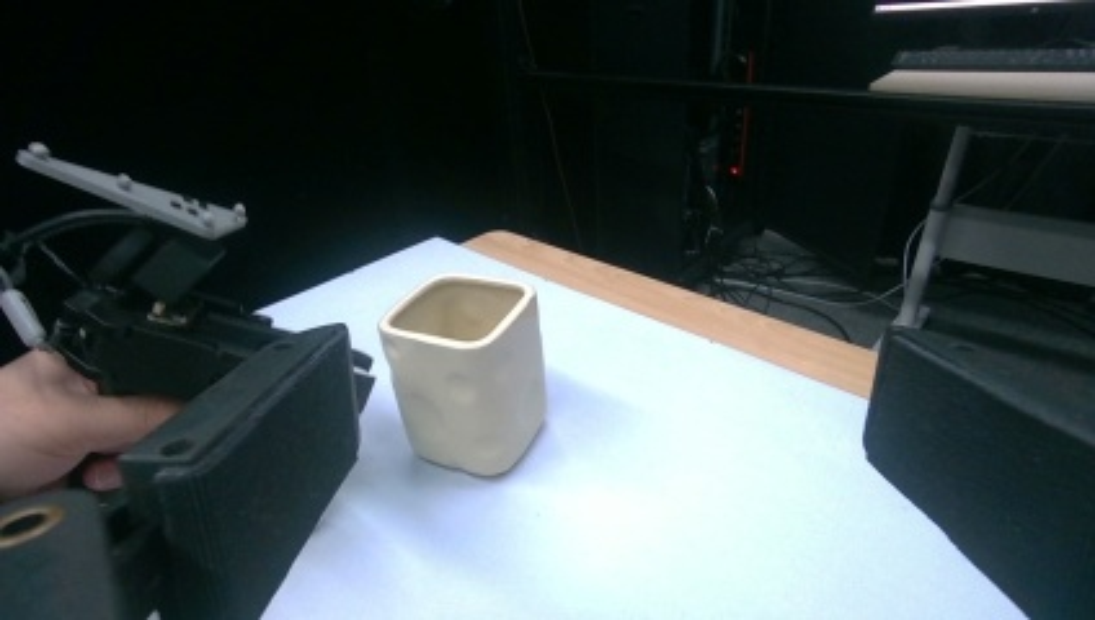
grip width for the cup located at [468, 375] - 98 millimeters
